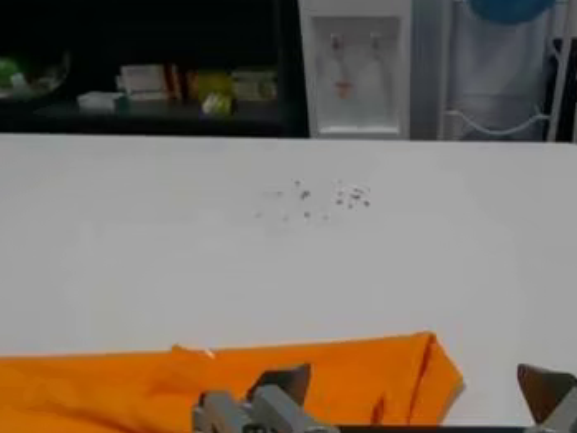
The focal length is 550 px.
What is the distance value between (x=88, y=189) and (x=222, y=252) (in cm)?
22.1

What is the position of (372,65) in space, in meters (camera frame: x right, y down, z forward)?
(0.236, -0.418, 1.525)

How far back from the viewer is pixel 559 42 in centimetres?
160.8

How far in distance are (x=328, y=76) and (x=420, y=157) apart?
0.965 metres

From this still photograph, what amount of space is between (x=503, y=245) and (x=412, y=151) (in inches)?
8.80

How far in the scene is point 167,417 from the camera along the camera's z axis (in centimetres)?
34.4

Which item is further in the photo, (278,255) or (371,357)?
(278,255)

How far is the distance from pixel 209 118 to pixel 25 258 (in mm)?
1270

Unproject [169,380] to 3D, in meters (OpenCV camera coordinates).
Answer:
(-0.077, 0.109, 0.374)

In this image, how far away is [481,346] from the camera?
375 mm

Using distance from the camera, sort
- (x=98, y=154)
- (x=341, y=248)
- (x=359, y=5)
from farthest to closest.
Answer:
1. (x=359, y=5)
2. (x=98, y=154)
3. (x=341, y=248)

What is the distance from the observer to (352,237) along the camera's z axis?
520 mm

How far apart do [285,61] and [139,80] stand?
0.529 meters

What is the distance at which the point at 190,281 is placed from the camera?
48.6 centimetres

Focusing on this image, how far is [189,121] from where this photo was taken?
180.4 cm

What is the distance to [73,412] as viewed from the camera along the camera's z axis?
0.365 m

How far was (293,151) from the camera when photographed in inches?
27.56

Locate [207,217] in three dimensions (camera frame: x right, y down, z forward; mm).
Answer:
(-79, 2, 580)

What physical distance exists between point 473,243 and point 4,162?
22.84 inches

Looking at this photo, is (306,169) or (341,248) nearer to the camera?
(341,248)

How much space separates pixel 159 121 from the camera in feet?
6.064

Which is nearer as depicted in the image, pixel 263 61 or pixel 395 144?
pixel 395 144

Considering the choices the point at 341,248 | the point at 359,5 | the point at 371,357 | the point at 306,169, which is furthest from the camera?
the point at 359,5
